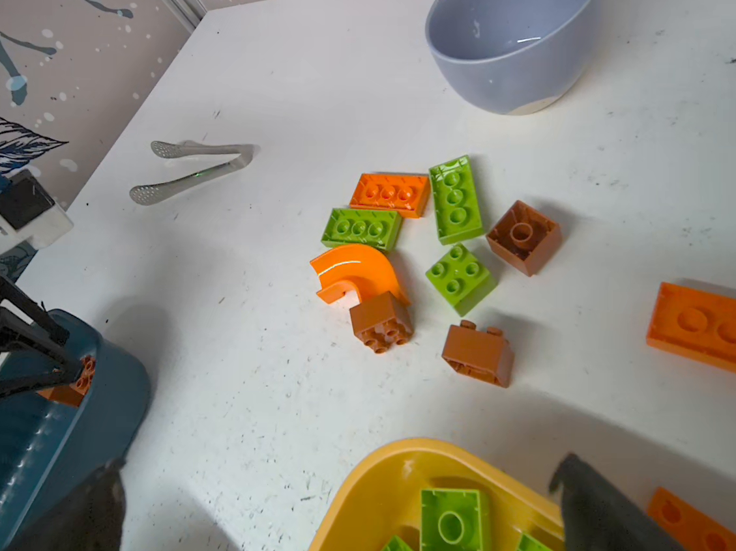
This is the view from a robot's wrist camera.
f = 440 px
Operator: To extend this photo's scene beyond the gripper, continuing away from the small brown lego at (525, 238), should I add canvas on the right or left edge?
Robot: left
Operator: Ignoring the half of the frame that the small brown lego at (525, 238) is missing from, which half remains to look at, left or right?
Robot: right
